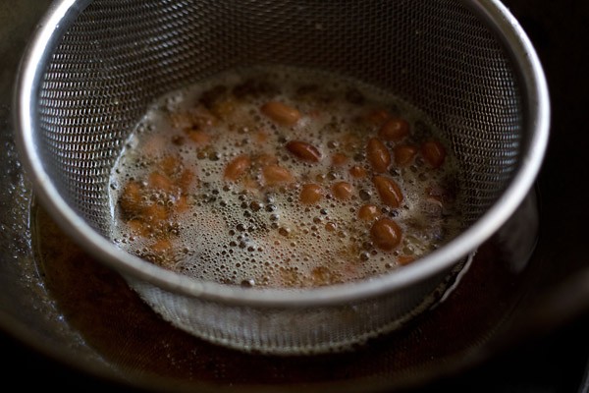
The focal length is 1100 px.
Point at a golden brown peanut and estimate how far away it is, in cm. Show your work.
Pixel: (281, 113)
Edges: (262, 106), (299, 118)
Size in the image = sqrt((299 - 262)^2 + (118 - 106)^2) = 39 px
True size: about 1.4 cm
Distance = focal length * true size / size in the image = 1100 * 1.4 / 39 = 39.5 cm
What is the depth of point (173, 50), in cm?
40.3
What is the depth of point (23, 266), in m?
0.353
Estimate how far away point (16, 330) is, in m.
0.306
